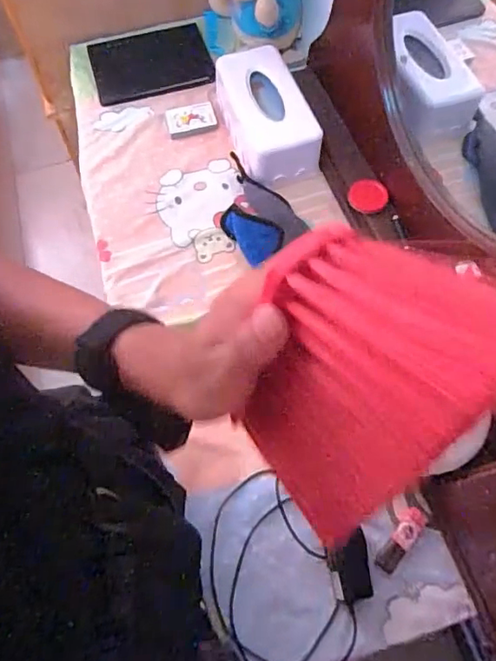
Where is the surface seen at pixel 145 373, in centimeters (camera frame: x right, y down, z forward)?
(-5.8, 1.7, 29.4)

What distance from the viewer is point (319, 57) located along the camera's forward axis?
35.52 inches

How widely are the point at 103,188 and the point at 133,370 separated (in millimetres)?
637

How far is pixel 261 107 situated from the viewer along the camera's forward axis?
33.84 inches

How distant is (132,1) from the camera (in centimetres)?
92.8

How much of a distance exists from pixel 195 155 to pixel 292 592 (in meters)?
0.67

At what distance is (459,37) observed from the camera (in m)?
0.99

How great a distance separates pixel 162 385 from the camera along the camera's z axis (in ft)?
0.94

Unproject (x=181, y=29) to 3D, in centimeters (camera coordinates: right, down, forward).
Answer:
(-13.9, -63.9, 95.5)

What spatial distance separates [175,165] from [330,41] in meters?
0.38

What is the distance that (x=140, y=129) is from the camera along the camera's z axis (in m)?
0.89

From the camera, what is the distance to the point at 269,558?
2.244ft

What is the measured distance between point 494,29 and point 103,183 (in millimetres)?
881

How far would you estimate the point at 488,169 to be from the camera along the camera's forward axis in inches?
34.19

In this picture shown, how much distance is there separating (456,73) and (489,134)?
4.94 inches

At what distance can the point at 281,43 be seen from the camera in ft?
3.03

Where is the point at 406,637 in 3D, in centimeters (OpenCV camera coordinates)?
(17.9, 32.9, 67.3)
